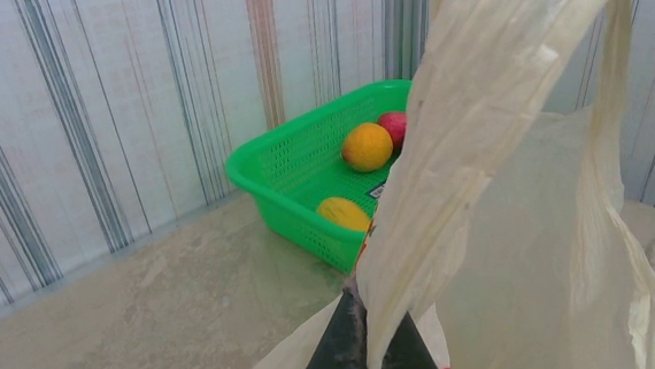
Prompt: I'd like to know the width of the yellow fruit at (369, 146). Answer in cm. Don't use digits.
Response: seven centimetres

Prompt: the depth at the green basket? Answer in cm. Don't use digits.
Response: sixty-three centimetres

